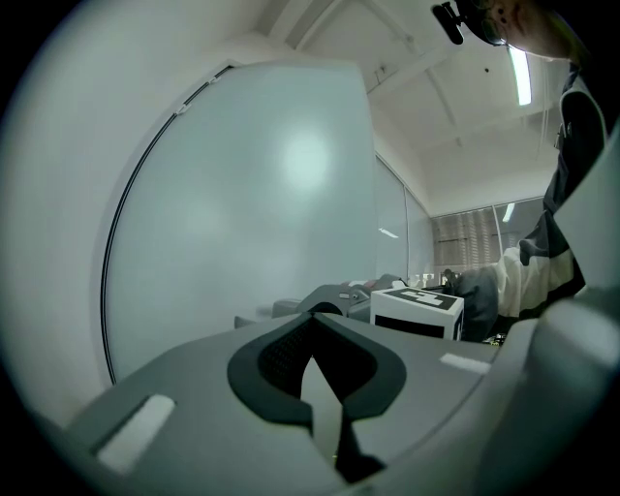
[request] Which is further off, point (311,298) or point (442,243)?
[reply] Point (442,243).
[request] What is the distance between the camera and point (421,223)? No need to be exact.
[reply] 176 cm.
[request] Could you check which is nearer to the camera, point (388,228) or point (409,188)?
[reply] Point (388,228).
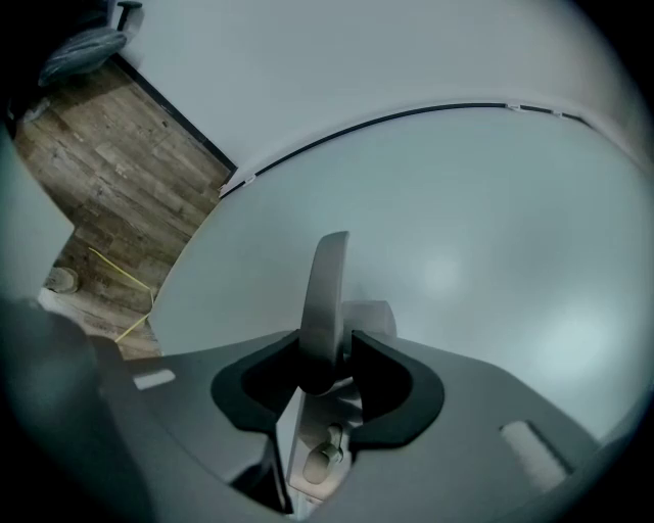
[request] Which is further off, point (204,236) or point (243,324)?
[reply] Point (204,236).
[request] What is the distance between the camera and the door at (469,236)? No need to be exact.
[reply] 20 cm.
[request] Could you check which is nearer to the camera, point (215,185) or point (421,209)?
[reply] Point (421,209).
